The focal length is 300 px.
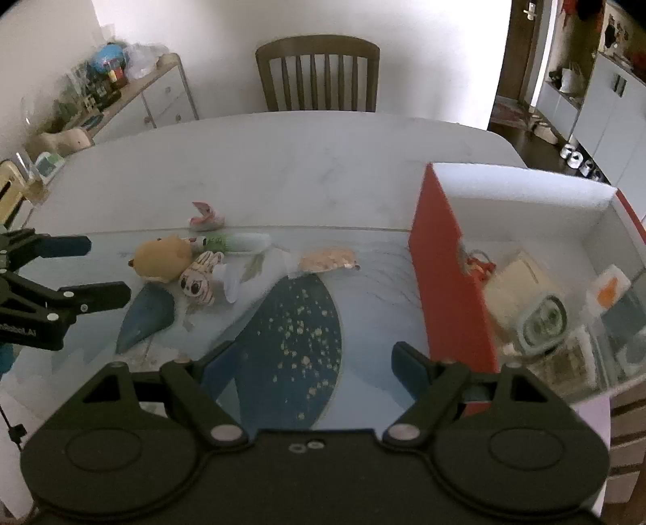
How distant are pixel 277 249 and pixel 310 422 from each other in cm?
17.5

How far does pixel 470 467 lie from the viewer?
0.043 metres

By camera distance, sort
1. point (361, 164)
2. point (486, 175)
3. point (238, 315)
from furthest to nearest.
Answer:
point (361, 164) → point (238, 315) → point (486, 175)

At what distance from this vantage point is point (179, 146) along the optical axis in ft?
1.512

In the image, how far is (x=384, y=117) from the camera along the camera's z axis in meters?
0.448

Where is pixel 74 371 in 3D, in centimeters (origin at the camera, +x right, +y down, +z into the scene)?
(-27.5, 10.5, 24.9)

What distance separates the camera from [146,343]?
265 mm

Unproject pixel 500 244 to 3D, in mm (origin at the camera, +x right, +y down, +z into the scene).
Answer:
(204, -38, 289)

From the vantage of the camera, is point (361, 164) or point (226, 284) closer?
point (226, 284)

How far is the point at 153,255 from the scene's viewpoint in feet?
0.895

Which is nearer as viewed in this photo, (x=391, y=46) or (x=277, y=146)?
(x=277, y=146)

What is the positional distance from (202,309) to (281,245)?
10.6cm

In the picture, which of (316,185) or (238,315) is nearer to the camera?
(238,315)

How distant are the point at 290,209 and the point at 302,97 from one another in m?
0.880

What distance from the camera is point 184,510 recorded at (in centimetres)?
3.5

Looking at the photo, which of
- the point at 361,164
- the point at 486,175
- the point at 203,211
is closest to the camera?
the point at 486,175

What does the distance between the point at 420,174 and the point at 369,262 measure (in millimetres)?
164

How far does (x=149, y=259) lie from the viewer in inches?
10.77

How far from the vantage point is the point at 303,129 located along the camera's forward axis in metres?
0.441

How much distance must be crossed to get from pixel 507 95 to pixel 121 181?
116.18 inches

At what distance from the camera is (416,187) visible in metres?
0.352

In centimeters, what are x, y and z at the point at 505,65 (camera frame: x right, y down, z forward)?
(161.2, -181.7, 169.0)

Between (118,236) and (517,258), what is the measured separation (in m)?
0.484
